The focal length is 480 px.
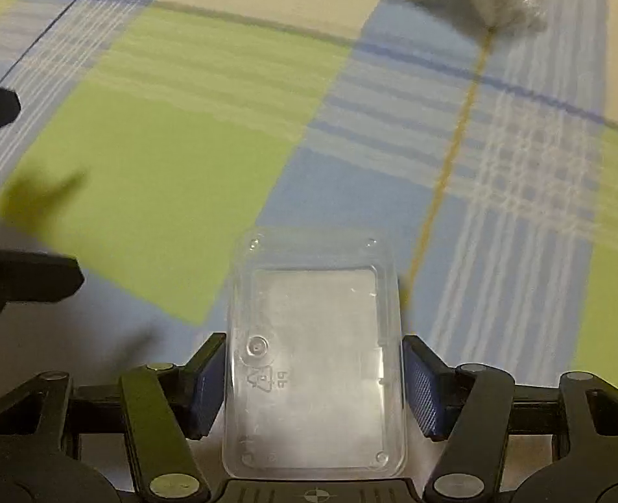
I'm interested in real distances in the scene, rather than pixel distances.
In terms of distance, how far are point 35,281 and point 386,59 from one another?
20.2cm

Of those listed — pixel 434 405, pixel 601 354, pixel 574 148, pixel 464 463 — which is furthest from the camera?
pixel 574 148

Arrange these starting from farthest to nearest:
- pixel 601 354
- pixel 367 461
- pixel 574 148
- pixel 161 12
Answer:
pixel 161 12 > pixel 574 148 > pixel 601 354 > pixel 367 461

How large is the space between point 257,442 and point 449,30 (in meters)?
0.237

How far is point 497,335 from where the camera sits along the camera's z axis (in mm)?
178

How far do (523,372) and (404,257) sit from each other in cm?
6.8

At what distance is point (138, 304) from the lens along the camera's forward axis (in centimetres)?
19.4

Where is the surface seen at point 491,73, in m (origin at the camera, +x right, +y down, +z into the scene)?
(0.098, -0.094, 0.235)

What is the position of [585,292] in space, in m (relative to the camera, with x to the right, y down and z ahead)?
(0.117, 0.018, 0.182)

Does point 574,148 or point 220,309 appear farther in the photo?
point 574,148

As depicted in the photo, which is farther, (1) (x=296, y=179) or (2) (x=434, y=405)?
(1) (x=296, y=179)

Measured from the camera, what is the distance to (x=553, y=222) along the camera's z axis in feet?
0.646

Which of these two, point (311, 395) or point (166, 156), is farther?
point (166, 156)

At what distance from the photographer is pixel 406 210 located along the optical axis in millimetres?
204

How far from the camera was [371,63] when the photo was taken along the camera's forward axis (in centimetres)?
24.2

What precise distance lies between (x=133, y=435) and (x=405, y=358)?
0.077 meters

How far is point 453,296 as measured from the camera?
0.614 feet

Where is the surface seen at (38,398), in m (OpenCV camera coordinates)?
(-0.050, 0.028, 0.077)

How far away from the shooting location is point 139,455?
6.5 centimetres

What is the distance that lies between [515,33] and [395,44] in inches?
2.97

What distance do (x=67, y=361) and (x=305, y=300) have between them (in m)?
0.116

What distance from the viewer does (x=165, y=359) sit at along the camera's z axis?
0.183 m

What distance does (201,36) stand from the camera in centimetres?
26.2
